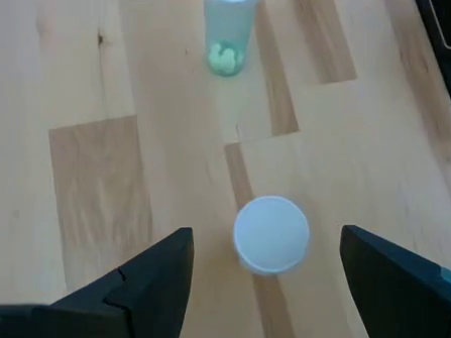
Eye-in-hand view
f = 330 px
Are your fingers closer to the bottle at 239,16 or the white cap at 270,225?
The white cap.

